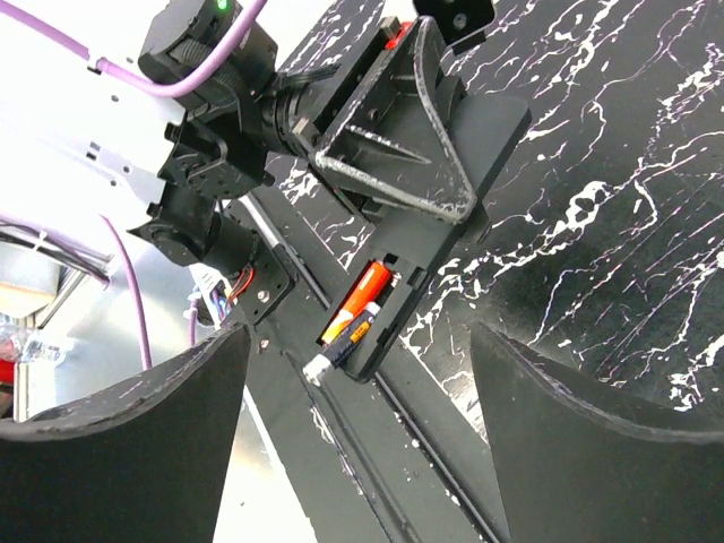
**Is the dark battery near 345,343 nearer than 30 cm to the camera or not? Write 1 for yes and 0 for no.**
1

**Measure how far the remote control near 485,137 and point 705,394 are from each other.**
20.7 cm

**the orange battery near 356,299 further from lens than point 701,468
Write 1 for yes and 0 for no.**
1

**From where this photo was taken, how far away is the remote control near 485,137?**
20.4 cm

